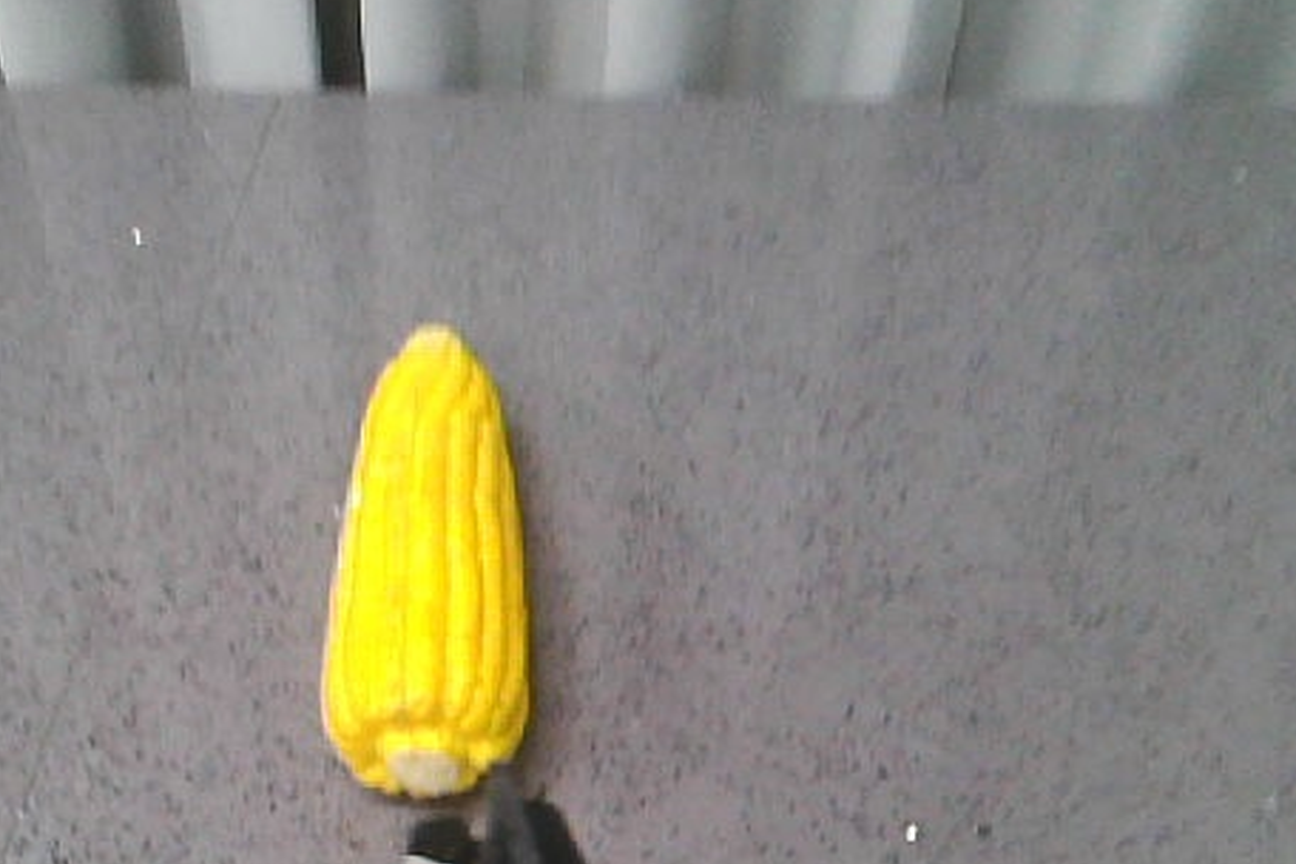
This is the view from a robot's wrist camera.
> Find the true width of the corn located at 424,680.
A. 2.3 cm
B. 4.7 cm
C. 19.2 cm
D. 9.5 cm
B
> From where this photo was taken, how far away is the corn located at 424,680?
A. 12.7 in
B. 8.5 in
A
